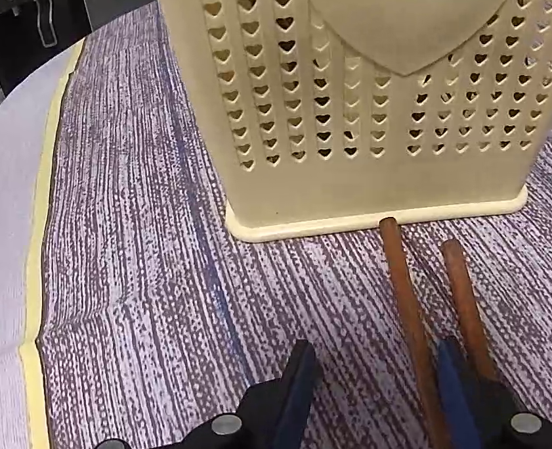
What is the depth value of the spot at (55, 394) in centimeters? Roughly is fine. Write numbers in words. Thirteen centimetres.
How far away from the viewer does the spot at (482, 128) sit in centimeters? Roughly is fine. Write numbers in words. Twelve centimetres.
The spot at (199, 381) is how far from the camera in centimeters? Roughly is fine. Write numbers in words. Thirteen centimetres.
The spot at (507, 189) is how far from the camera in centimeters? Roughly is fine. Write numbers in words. Fifteen centimetres.
